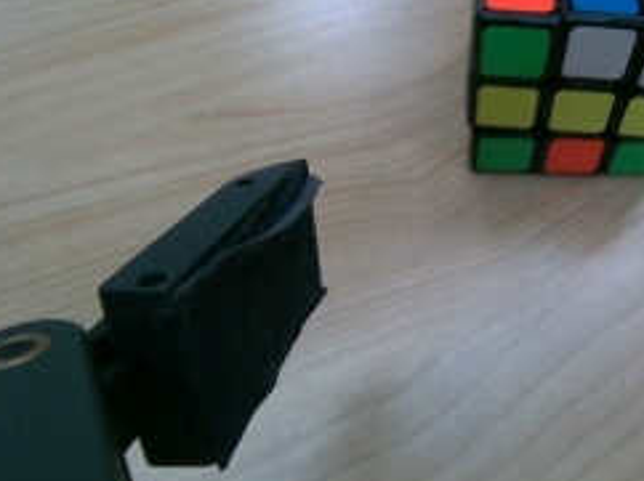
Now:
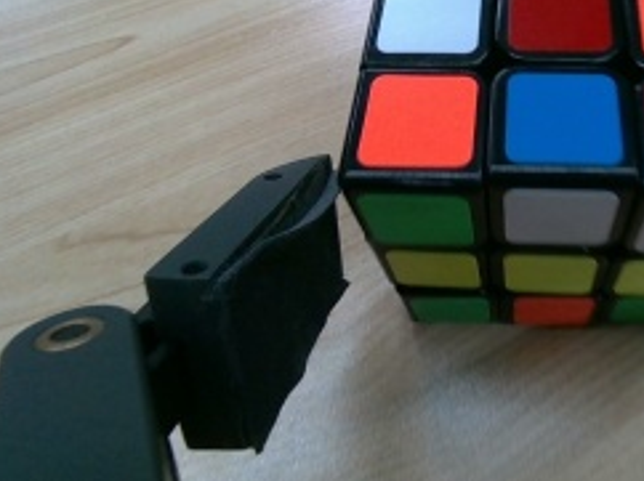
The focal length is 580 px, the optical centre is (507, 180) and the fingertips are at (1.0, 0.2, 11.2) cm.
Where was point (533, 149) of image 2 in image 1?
[586, 8]
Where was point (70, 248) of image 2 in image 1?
[204, 119]
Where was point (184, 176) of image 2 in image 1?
[288, 76]
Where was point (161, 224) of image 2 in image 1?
[274, 106]
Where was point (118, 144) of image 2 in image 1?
[231, 53]
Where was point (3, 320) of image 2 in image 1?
[161, 162]
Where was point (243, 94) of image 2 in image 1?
[326, 24]
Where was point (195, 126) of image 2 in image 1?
[291, 43]
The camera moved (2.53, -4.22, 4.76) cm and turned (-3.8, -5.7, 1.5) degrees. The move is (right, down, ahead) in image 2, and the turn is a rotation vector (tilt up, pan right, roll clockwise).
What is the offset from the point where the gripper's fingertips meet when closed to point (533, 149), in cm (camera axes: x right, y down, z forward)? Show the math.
Same point in image 1: (586, 8)
Lens distortion: small
Corrected for the turn = (586, 8) rotated by (3.8, 5.7, -1.5) degrees = (643, -41)
Disparity in y = -41 − 149 = -190 px
Pixels from centre = -41 − 180 = -221 px
Depth = (focal length × move down − pixels from centre × move ahead) / disparity = (580 × (-4.22) − (-221) × 4.76) / (-190) = (-2447.6 − (-1051.96)) / (-190) = -1395.64 / (-190) = 7.3 cm
Right of the camera = (x − centre x) × depth / focal length = (533 − 507) × 7.3 / 580 = 0.3 cm
Down from the camera = (y − centre y) × depth / focal length = (149 − 180) × 7.3 / 580 = -0.4 cm
Offset = (right, down, depth) − fingertips = (0.3, -0.4, 7.3) − (1.0, 0.2, 11.2) = (-0.7, -0.6, -3.9) cm
Between the fingers? maybe
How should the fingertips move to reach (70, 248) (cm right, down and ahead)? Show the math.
Same point in image 1: (204, 119)
Lens distortion: small
Corrected for the turn = (204, 119) rotated by (3.8, 5.7, -1.5) degrees = (270, 90)
Disparity in x = 270 − 70 = 200 px
Pixels from centre = 270 − 507 = -237 px
Depth = (focal length × move right − pixels from centre × move ahead) / disparity = (580 × 2.53 − (-237) × 4.76) / 200 = (1467.4 − (-1128.12)) / 200 = 2595.52 / 200 = 13.0 cm
Right of the camera = (x − centre x) × depth / focal length = (70 − 507) × 13.0 / 580 = -9.8 cm
Down from the camera = (y − centre y) × depth / focal length = (248 − 180) × 13.0 / 580 = 1.5 cm
Offset = (right, down, depth) − fingertips = (-9.8, 1.5, 13.0) − (1.0, 0.2, 11.2) = (-10.8, 1.3, 1.8) cm
Between the fingers? no
